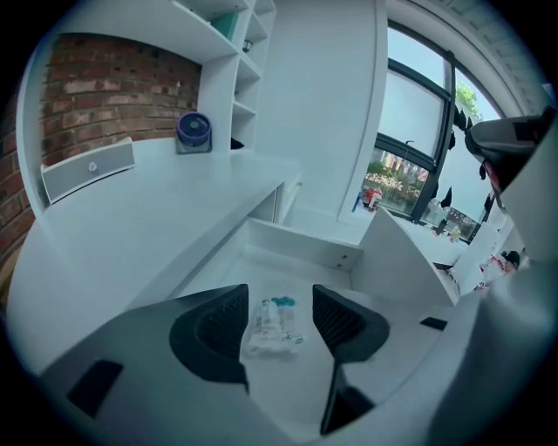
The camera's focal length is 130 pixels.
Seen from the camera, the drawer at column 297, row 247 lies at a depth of 0.31 m.
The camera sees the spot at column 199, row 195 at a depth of 0.13 m.
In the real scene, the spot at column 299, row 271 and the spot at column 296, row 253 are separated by 0.04 m, point to point.
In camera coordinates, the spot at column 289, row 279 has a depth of 0.27 m.
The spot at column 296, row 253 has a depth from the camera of 0.31 m.
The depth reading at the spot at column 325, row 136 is 0.77 m.
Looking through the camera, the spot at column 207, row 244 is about 0.08 m away.
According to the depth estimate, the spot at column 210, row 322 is 0.05 m from the camera.
